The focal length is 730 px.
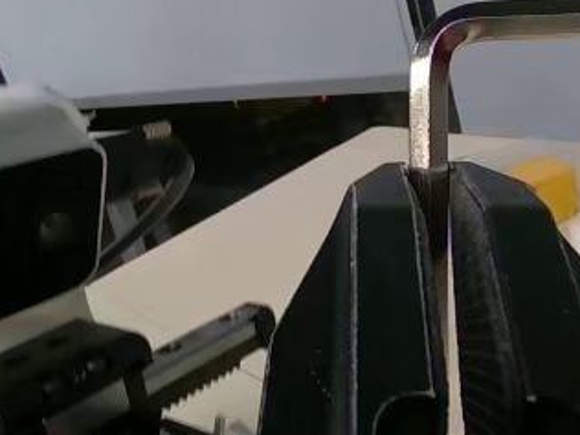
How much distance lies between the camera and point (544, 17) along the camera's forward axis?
94 mm

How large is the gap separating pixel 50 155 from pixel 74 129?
10 mm

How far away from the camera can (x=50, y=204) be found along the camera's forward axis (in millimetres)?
158

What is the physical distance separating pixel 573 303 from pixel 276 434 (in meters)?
0.030

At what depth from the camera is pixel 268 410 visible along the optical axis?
0.207 feet

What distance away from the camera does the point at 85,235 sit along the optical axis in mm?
168

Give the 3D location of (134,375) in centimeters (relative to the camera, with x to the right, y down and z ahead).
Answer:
(-3.5, 3.5, 17.0)

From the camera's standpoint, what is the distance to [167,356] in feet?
0.598

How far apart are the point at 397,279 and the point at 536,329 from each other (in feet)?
0.043

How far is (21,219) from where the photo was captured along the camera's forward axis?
155mm

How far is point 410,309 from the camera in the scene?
0.216ft

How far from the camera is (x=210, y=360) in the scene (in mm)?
189

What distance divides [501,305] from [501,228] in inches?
0.41

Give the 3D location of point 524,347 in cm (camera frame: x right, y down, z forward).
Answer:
(2.0, 1.1, 6.3)

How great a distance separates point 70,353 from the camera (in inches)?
6.53

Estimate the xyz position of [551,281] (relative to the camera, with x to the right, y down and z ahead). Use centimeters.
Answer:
(2.5, 0.6, 6.9)
